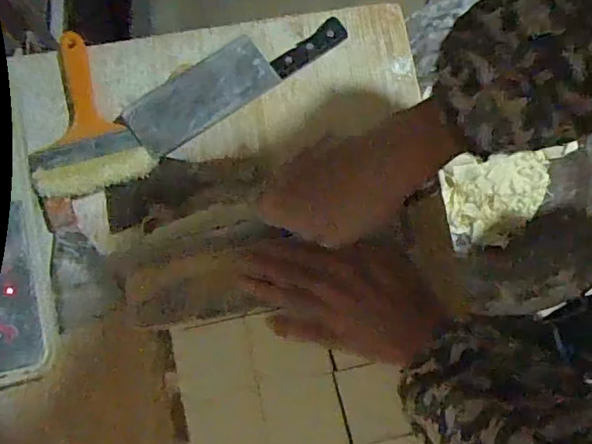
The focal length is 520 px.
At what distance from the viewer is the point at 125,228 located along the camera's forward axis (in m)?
0.58

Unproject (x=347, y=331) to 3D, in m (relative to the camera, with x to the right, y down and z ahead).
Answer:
(0.049, 0.104, 0.500)

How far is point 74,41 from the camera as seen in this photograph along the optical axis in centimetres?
62.7

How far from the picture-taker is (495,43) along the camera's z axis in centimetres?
32.9

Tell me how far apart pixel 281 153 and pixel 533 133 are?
31.3 centimetres

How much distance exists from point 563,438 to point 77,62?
0.62 metres

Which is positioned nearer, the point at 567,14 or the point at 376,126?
the point at 567,14

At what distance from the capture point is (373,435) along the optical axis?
1.586 ft

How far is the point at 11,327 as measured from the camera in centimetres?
51.7

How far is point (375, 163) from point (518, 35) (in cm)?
27.7

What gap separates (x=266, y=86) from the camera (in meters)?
0.60

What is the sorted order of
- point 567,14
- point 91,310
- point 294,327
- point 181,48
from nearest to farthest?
point 567,14 < point 294,327 < point 91,310 < point 181,48

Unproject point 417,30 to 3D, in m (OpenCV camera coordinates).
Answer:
(0.202, -0.318, 0.869)

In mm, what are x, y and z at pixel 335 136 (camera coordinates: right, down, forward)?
(45, -98, 599)

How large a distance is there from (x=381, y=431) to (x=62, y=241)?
387 mm

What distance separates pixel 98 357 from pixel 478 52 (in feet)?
1.51

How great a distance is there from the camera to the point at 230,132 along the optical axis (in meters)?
0.59

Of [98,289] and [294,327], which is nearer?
[294,327]

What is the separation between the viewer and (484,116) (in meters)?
0.33

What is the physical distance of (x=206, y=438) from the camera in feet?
1.68

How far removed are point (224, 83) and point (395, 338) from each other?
1.111ft

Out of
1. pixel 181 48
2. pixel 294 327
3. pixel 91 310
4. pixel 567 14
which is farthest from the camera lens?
pixel 181 48
